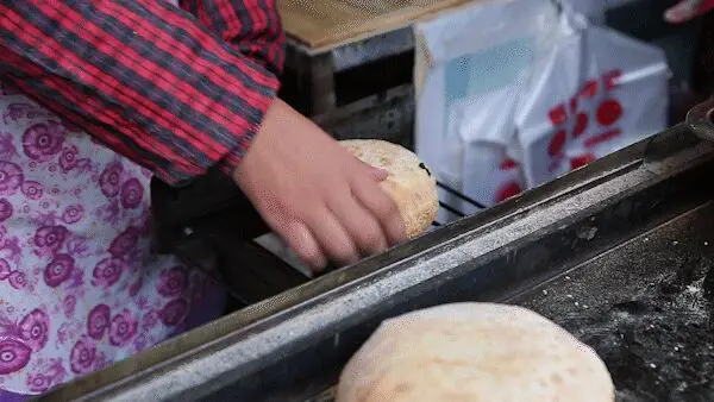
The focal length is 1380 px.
In camera coordinates, the flatbread at (402, 181) has a depth of 4.1 feet.
